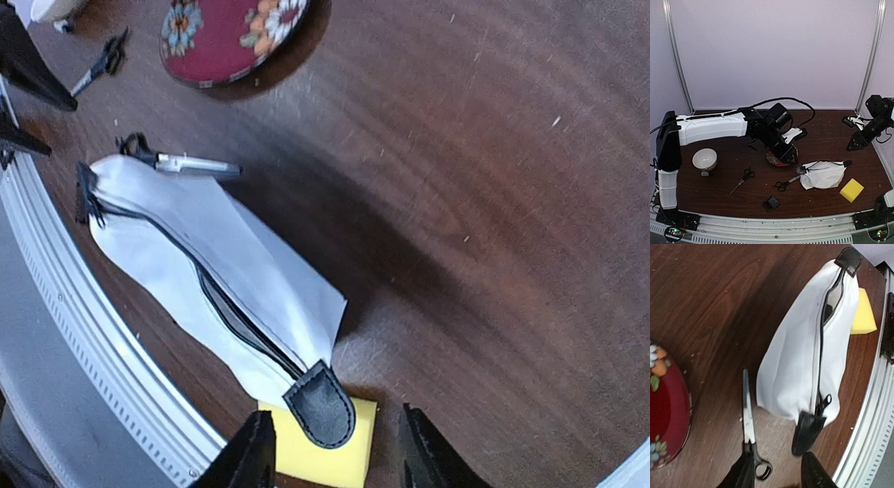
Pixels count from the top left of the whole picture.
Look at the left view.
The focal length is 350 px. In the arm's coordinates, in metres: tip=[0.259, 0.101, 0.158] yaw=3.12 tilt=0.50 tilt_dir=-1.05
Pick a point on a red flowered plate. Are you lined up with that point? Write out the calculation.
Red flowered plate: pixel (228, 36)
Spot straight below the gripper: (391, 320)
Gap right in the picture ≈ -0.128 m
Gap up in the picture ≈ 0.237 m
Picture right, in the arm's axes = (cos(yaw), sin(yaw)) = (cos(3.12), sin(3.12)) = (-1.000, 0.022)
Picture up, in the arm's axes = (-sin(yaw), cos(yaw)) = (-0.022, -1.000)
Move = gap right * picture right + gap up * picture up = -0.128 * (-1.000, 0.022) + 0.237 * (-0.022, -1.000) = (0.123, -0.240) m
Goal = tip + move = (0.259, 0.101) + (0.123, -0.240) = (0.382, -0.139) m
Length of the move = sqrt(0.123^2 + (-0.240)^2) = 0.270 m
Lined up (within 0.02 m)? 0.270 >= 0.02, so no
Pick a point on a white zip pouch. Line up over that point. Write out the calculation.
White zip pouch: pixel (204, 243)
Spot straight below the gripper: (391, 320)
Gap right in the picture ≈ -0.080 m
Gap up in the picture ≈ 0.055 m
Picture right, in the arm's axes = (cos(yaw), sin(yaw)) = (cos(3.12), sin(3.12)) = (-1.000, 0.022)
Picture up, in the arm's axes = (-sin(yaw), cos(yaw)) = (-0.022, -1.000)
Move = gap right * picture right + gap up * picture up = -0.080 * (-1.000, 0.022) + 0.055 * (-0.022, -1.000) = (0.079, -0.057) m
Goal = tip + move = (0.259, 0.101) + (0.079, -0.057) = (0.338, 0.044) m
Length of the move = sqrt(0.079^2 + (-0.057)^2) = 0.097 m
Already lined up (within 0.02 m)? 0.097 >= 0.02, so no
